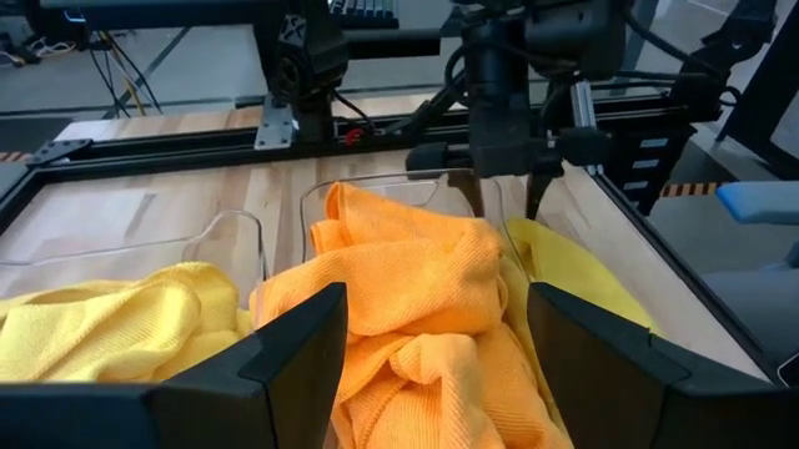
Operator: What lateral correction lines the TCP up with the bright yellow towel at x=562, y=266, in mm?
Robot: Right by 138 mm.
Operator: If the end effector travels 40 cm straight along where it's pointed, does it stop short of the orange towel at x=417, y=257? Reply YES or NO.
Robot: NO.
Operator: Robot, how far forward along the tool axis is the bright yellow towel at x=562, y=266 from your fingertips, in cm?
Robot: Around 24.7 cm.
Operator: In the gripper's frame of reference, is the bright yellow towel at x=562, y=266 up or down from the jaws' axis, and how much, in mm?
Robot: Down by 107 mm.
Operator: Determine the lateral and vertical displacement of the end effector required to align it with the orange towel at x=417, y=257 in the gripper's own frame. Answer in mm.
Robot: Left by 1 mm, down by 54 mm.
